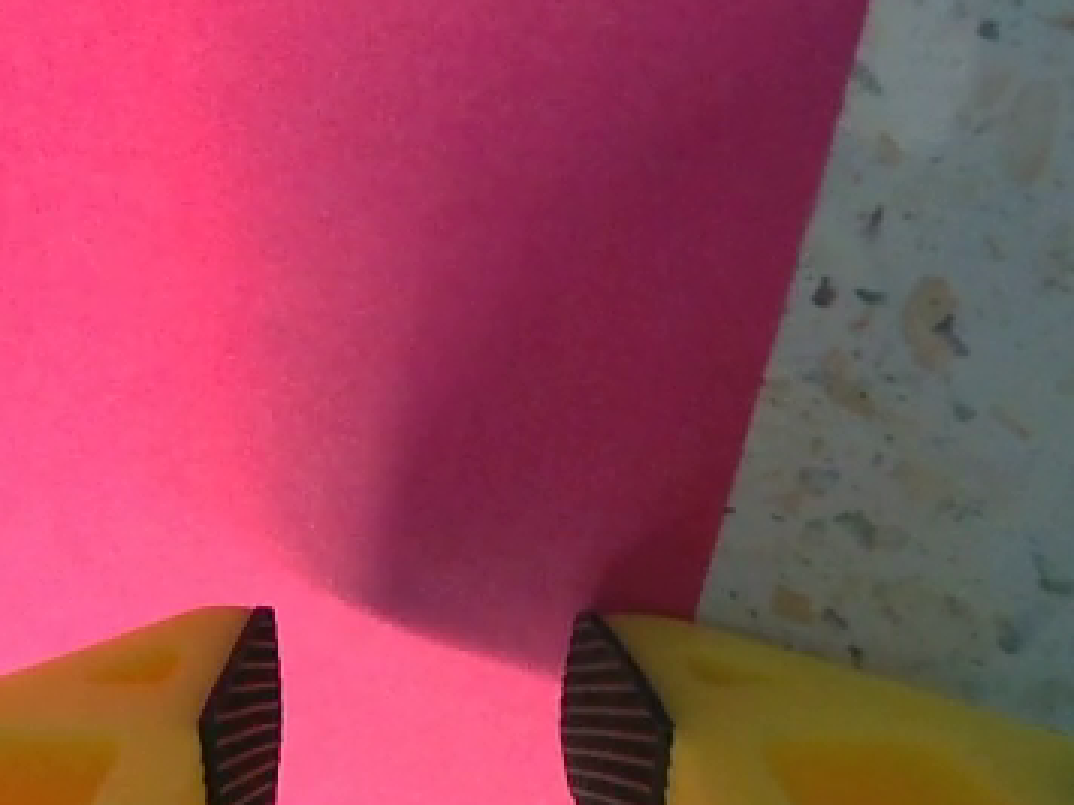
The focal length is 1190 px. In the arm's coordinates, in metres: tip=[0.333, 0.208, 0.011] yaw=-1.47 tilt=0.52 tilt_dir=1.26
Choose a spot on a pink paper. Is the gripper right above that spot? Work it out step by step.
Pink paper: pixel (52, 200)
Going straight down, the gripper lands at: (455, 640)
Gap right in the image ≈ -0.038 m
Gap up in the image ≈ 0.034 m
Image right, in the arm's axes = (cos(yaw), sin(yaw)) = (cos(-1.47), sin(-1.47)) = (0.101, -0.995)
Image up, in the arm's axes = (-sin(yaw), cos(yaw)) = (0.995, 0.101)
Move = gap right × image right + gap up × image up = -0.038 × (0.101, -0.995) + 0.034 × (0.995, 0.101) = (0.030, 0.041) m
Goal = tip + move = (0.333, 0.208) + (0.030, 0.041) = (0.363, 0.249) m
Distance to move = √(0.030² + 0.041²) = 0.051 m
Lined up (within 0.02 m)? 0.051 ≥ 0.02, so no
